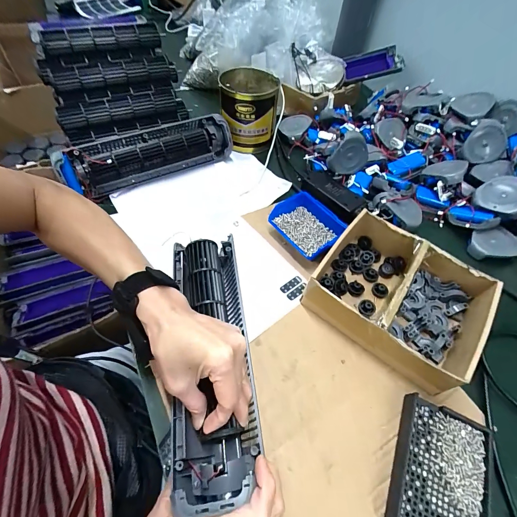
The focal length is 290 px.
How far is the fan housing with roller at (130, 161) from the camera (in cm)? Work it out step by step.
Opposite edges: (60, 180), (230, 130)
True span ~ 32.5 cm
Span in the image = sqrt((230 - 60)**2 + (180 - 130)**2) = 177 px
Distance = focal length * true span / span in the image = 290 * 32.5 / 177 = 53.2 cm
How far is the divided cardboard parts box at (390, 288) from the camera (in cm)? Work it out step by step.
Opposite edges: (321, 260), (484, 347)
True span ~ 25.6 cm
Span in the image = sqrt((484 - 321)**2 + (347 - 260)**2) = 185 px
Distance = focal length * true span / span in the image = 290 * 25.6 / 185 = 40.1 cm
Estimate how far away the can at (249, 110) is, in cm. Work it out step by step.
Opposite edges: (249, 66), (249, 153)
True span ~ 18.3 cm
Span in the image = 153 - 66 = 87 px
Distance = focal length * true span / span in the image = 290 * 18.3 / 87 = 61.0 cm
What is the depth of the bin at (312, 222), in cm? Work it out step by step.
Opposite edges: (277, 203), (330, 248)
True span ~ 11.4 cm
Span in the image = sqrt((330 - 277)**2 + (248 - 203)**2) = 70 px
Distance = focal length * true span / span in the image = 290 * 11.4 / 70 = 47.2 cm
